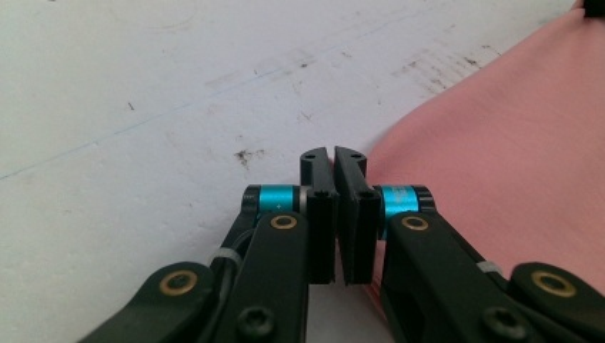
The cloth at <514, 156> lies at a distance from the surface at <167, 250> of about 17 centimetres.
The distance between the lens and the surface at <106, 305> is 10 centimetres.
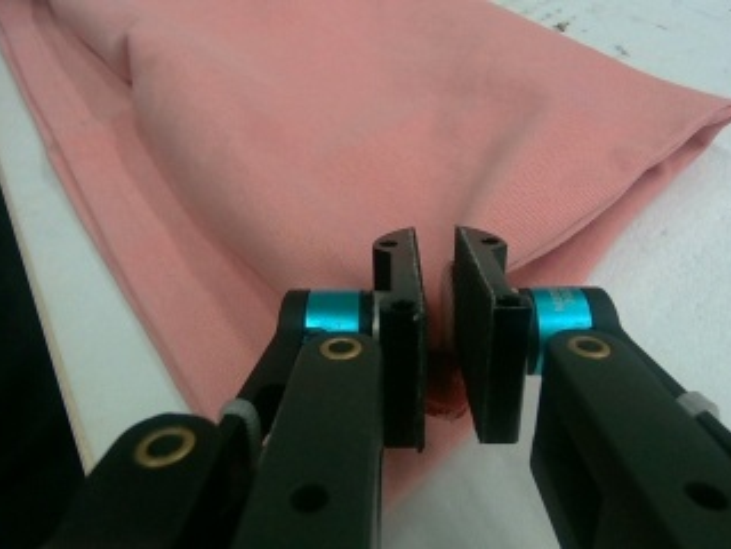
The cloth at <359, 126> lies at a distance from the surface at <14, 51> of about 20 centimetres.
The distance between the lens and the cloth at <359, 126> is 19 centimetres.
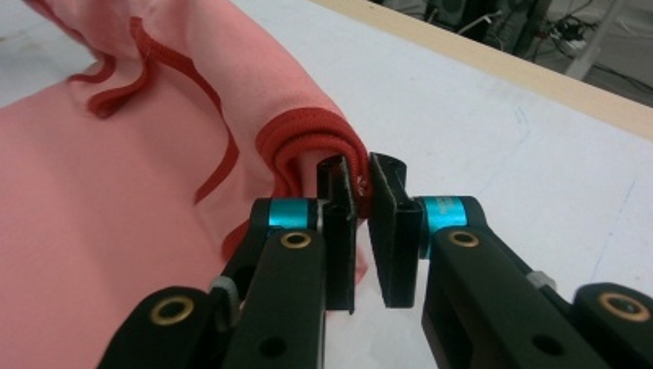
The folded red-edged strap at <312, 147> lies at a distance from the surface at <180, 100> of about 19 centimetres.
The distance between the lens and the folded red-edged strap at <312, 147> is 12 centimetres.
